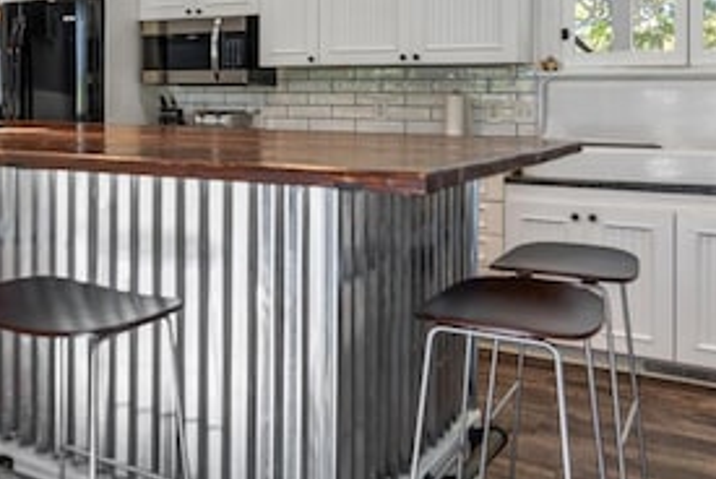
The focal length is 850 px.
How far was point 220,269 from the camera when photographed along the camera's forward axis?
186 cm

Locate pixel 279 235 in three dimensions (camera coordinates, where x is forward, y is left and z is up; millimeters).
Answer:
(1762, 168, 10)

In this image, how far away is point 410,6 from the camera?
13.8ft

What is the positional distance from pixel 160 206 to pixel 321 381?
54 cm

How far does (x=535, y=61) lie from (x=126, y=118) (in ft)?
7.56

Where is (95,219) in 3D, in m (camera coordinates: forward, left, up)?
(2.01, 0.65, 0.05)

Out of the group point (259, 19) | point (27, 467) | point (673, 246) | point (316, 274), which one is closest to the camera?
point (316, 274)

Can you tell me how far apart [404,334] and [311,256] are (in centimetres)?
47

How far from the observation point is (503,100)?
14.5ft

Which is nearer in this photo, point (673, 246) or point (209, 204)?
point (209, 204)

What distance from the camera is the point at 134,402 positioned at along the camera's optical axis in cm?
200

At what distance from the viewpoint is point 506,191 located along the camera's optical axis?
398 centimetres

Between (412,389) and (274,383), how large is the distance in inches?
19.1

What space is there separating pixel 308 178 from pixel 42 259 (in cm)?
106

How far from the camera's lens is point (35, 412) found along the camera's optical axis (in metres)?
2.18

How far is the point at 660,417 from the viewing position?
3406 mm

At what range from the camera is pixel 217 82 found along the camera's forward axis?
4666mm

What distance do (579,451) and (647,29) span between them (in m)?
2.05

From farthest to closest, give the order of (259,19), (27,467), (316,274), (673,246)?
(259,19), (673,246), (27,467), (316,274)

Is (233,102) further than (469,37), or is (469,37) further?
(233,102)

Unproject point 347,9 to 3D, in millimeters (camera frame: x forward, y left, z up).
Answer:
(4355, 63, 1202)

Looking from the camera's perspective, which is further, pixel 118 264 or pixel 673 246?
pixel 673 246

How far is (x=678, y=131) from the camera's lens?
164 inches
